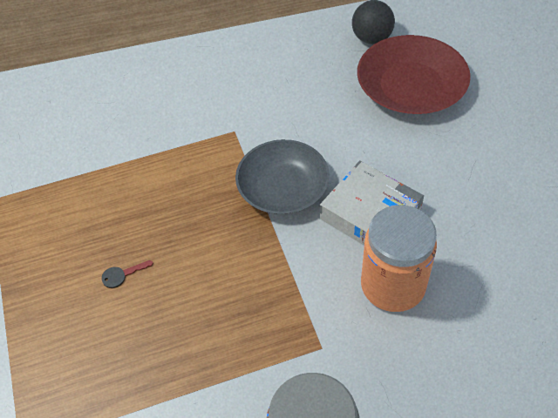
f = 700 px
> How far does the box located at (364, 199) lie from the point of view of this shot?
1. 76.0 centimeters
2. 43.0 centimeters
1.
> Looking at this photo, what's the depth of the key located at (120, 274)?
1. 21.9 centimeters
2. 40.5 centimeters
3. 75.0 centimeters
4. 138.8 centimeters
3.
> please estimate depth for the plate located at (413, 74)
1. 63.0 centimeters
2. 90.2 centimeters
2.
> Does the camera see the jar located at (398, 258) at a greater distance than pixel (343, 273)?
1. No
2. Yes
1.
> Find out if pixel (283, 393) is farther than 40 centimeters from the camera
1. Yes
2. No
1.
